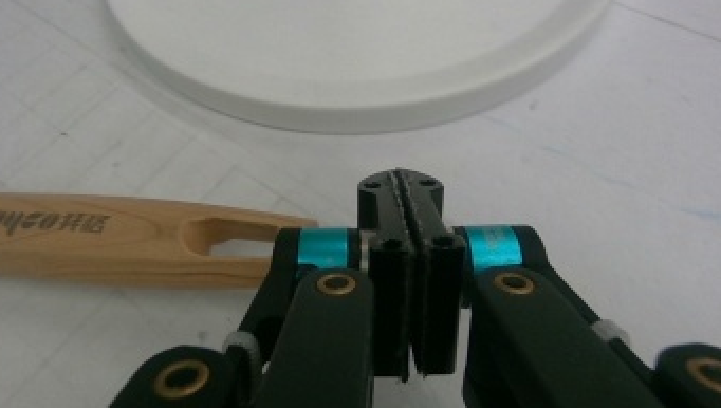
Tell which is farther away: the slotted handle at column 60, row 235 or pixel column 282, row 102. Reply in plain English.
I think pixel column 282, row 102.
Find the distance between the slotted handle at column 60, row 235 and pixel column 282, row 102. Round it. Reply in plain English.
Roughly 7 cm in a straight line.
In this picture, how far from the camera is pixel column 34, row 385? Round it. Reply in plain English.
The camera is 11 cm from pixel column 34, row 385.
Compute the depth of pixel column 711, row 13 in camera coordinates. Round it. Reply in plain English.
Depth: 16 cm.
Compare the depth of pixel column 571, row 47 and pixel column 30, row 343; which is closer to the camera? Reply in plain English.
Pixel column 30, row 343, I think.
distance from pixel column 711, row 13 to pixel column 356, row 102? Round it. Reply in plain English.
It's about 13 cm.
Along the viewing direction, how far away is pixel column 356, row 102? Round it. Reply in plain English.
Somewhere near 14 cm.
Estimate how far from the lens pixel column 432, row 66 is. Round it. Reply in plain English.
About 14 cm from the camera.
